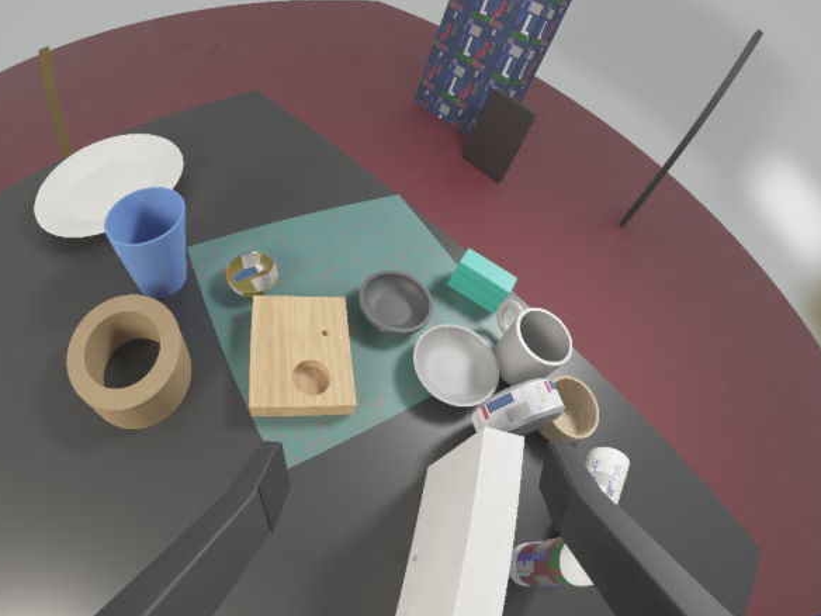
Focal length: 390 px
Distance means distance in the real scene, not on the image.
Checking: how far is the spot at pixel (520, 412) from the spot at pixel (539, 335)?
Approximately 15.2 centimetres
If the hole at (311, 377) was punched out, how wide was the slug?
Approximately 3.5 centimetres
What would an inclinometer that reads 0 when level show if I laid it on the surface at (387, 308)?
Approximately 0 deg
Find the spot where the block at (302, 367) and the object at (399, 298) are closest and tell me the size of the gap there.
Approximately 1.5 centimetres
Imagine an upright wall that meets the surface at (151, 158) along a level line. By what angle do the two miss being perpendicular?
Approximately 21 deg
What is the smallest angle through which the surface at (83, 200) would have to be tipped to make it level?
Approximately 0 deg
